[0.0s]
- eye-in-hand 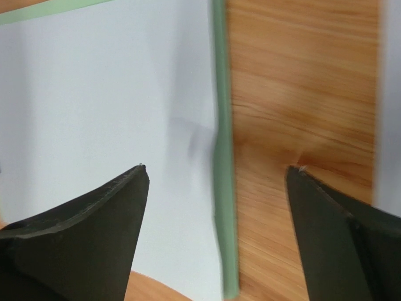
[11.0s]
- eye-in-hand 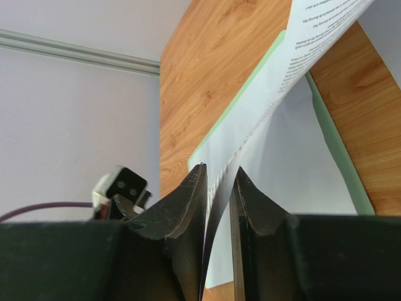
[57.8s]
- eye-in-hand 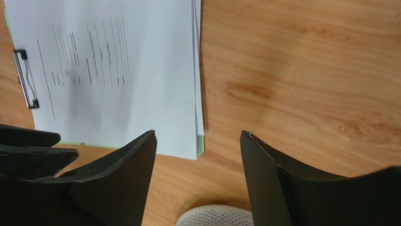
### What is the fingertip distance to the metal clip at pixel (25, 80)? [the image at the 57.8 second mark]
~0.351 metres

